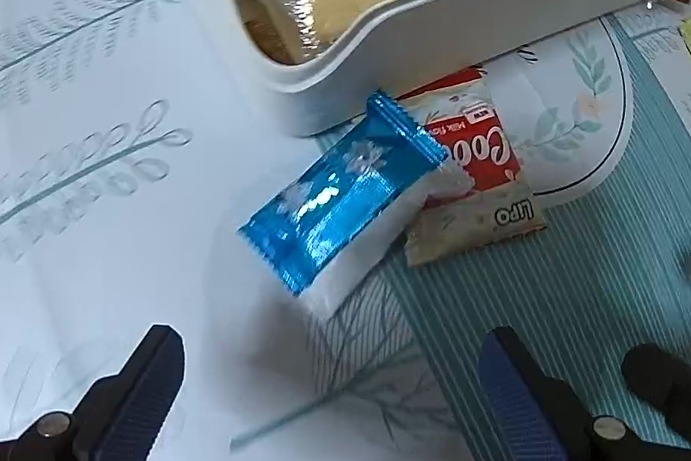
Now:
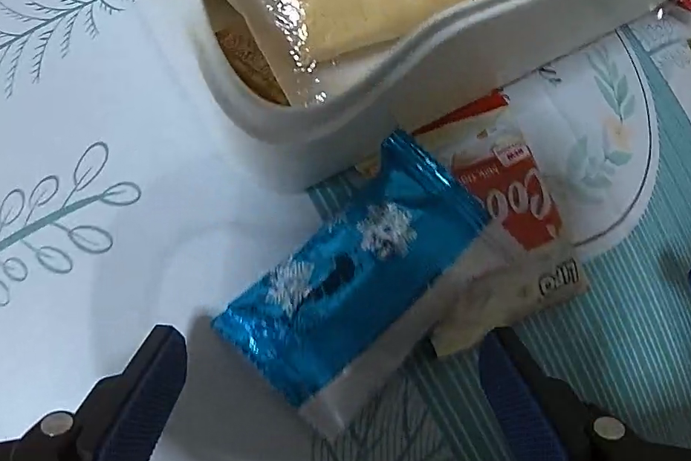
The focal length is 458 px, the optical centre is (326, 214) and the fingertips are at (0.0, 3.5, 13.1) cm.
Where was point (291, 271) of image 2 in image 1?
[296, 190]
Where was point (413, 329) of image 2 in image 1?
[385, 235]
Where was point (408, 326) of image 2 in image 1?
[380, 231]
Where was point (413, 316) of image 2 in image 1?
[383, 223]
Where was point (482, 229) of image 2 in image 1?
[439, 164]
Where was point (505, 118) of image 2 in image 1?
[477, 87]
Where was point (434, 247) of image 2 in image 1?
[399, 173]
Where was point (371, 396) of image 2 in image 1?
[354, 287]
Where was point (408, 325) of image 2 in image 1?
[380, 231]
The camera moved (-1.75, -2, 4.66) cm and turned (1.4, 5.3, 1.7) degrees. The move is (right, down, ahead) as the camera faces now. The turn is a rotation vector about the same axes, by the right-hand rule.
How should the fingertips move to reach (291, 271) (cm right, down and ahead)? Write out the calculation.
Match in image 1: (296, 190)
Lens distortion: small
Without the rotation = (296, 190) rotated by (-1.4, -5.3, -1.7) degrees = (253, 203)
Shift in y = 203 - 271 = -68 px
Pixels from centre = 203 - 214 = -11 px
Depth = (focal length * move down - pixels from centre * move ahead) / shift = (458 * (-2) - (-11) * 4.66) / (-68) = (-916 - (-51.26)) / (-68) = -864.74 / (-68) = 12.7 cm
Right of the camera = (x - centre x) * depth / focal length = (291 - 326) * 12.7 / 458 = -1.0 cm
Down from the camera = (y - centre y) * depth / focal length = (271 - 214) * 12.7 / 458 = 1.6 cm
From the fingertips = (right, down, depth) - fingertips = (-1.0, 1.6, 12.7) - (0.0, 3.5, 13.1) = (-1.0, -1.9, -0.4) cm
Between the fingers? no
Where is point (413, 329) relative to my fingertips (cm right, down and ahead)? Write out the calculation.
Match in image 1: (385, 235)
Lens distortion: small
Without the rotation = (385, 235) rotated by (-1.4, -5.3, -1.7) degrees = (343, 245)
Shift in y = 245 - 329 = -84 px
Pixels from centre = 245 - 214 = 31 px
Depth = (focal length * move down - pixels from centre * move ahead) / shift = (458 * (-2) - 31 * 4.66) / (-84) = (-916 - 144.46) / (-84) = -1060.46 / (-84) = 12.6 cm
Right of the camera ~ 2.5 cm
Down from the camera ~ 3.3 cm
From the fingertips = (right, down, depth) - fingertips = (2.5, 3.3, 12.6) - (0.0, 3.5, 13.1) = (2.5, -0.2, -0.5) cm
Between the fingers? maybe
